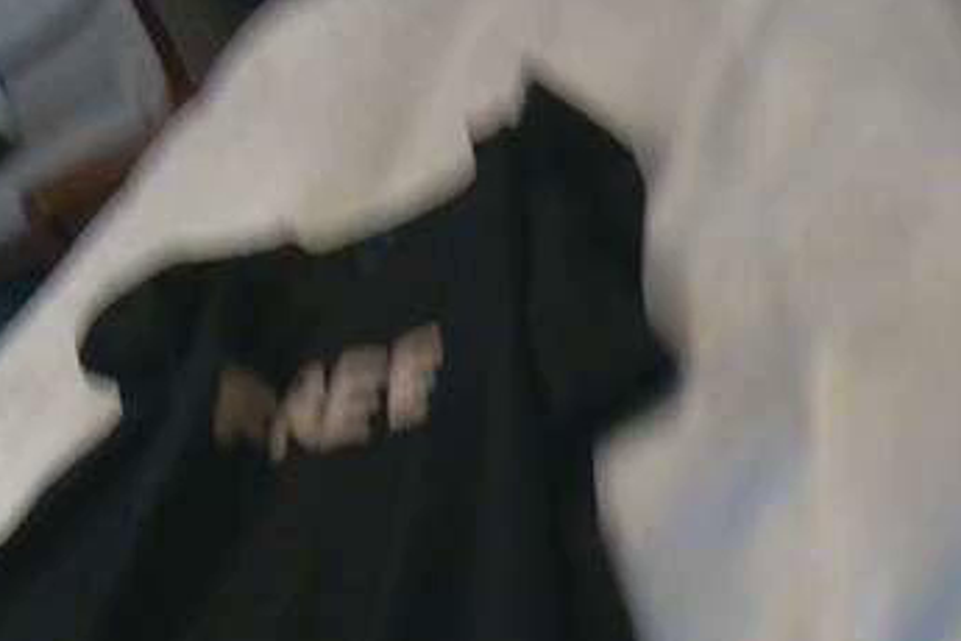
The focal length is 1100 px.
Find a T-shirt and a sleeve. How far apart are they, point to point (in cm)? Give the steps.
T-shirt: pixel (335, 503), depth ≈ 48.4 cm
Sleeve: pixel (605, 360), depth ≈ 46.5 cm
Gap across the image ≈ 13.4 cm
Depth gap = 48.4 - 46.5 = 1.9 cm
Distance = √(gap across the image² + depth gap²) = √(13.4² + 1.9²) = 13.5 cm
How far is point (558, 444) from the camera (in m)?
0.447
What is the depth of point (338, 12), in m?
1.302
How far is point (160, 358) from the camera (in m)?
0.652
